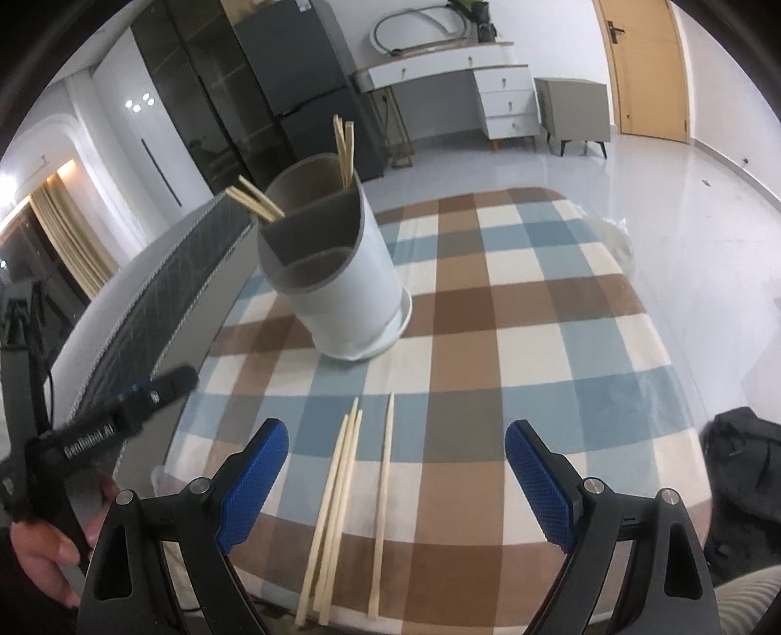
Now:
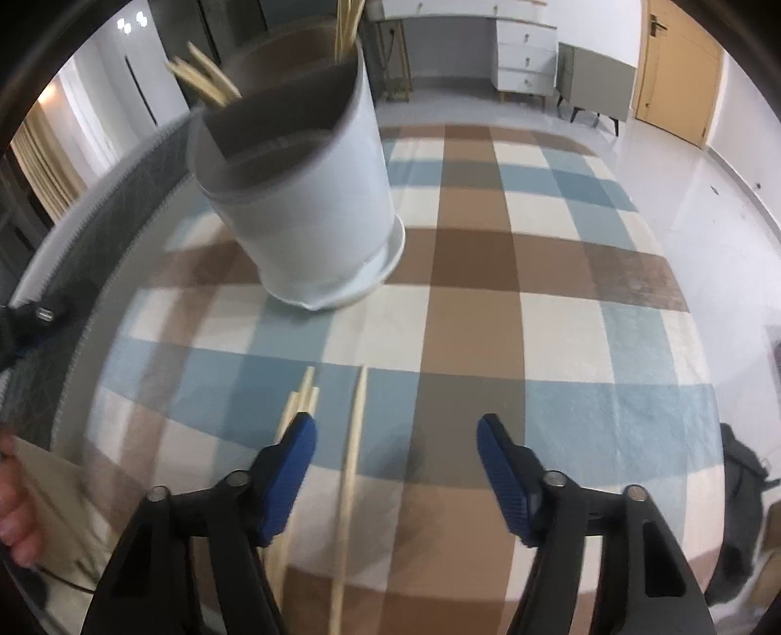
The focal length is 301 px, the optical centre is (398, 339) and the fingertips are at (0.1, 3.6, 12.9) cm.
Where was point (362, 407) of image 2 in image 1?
[392, 420]
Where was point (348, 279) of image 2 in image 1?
[377, 337]
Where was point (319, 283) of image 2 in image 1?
[357, 342]
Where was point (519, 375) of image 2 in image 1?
[497, 385]
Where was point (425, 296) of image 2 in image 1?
[429, 343]
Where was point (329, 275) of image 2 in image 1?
[363, 336]
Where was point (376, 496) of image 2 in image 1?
[404, 477]
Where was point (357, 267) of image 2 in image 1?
[381, 328]
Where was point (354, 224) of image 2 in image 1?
[374, 301]
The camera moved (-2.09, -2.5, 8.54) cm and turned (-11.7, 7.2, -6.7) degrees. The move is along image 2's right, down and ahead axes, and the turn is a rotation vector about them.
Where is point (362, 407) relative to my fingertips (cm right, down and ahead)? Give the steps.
Same point in image 1: (392, 420)
Lens distortion: small
Corrected for the turn = (392, 420) rotated by (11.7, -7.2, 6.7) degrees = (349, 354)
Disparity in y = 354 − 407 = -53 px
Pixels from centre = 354 − 339 = 15 px
Depth = (focal length × move down − pixels from centre × move ahead) / disparity = (301 × (-2.5) − 15 × 8.54) / (-53) = (-752.5 − 128.1) / (-53) = -880.6 / (-53) = 16.6 cm
Right of the camera = (x − centre x) × depth / focal length = (362 − 398) × 16.6 / 301 = -2.0 cm
Down from the camera = (y − centre y) × depth / focal length = (407 − 339) × 16.6 / 301 = 3.8 cm
From the fingertips = (right, down, depth) − fingertips = (-2.0, 3.8, 16.6) − (0.1, 3.6, 12.9) = (-2.1, 0.2, 3.7) cm
Would the fingertips close on that exact spot? no
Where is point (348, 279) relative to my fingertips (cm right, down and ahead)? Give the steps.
Same point in image 1: (377, 337)
Lens distortion: too large to triangulate
Depth by eye ≈ 18.4 cm
Right of the camera = (x − centre x) × depth / focal length = (348 − 398) × 18.4 / 301 = -3.1 cm
Down from the camera = (y − centre y) × depth / focal length = (279 − 339) × 18.4 / 301 = -3.7 cm
From the fingertips = (right, down, depth) − fingertips = (-3.1, -3.7, 18.4) − (0.1, 3.6, 12.9) = (-3.2, -7.3, 5.5) cm
Would the fingertips close on that exact spot? no
